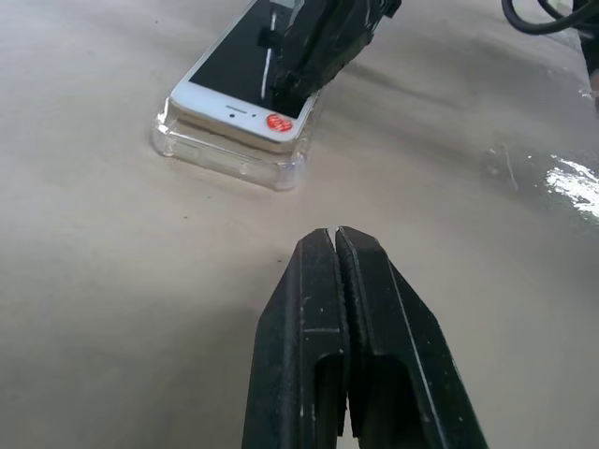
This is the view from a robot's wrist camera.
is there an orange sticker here yes
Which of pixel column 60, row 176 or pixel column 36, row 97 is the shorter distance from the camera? pixel column 60, row 176
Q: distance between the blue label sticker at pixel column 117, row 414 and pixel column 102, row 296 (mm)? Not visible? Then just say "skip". skip
